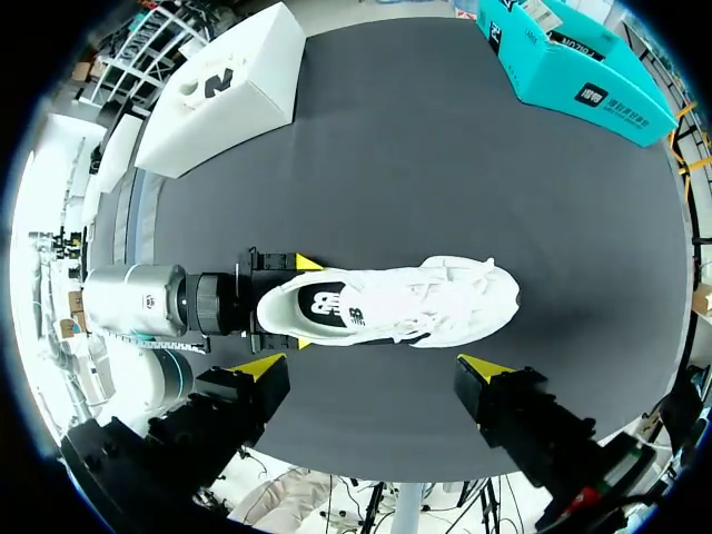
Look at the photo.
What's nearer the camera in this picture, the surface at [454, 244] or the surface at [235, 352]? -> surface at [454, 244]
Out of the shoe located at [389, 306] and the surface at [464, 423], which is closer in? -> shoe located at [389, 306]
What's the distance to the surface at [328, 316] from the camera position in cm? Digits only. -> 28.7
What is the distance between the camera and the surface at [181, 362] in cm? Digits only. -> 28.3
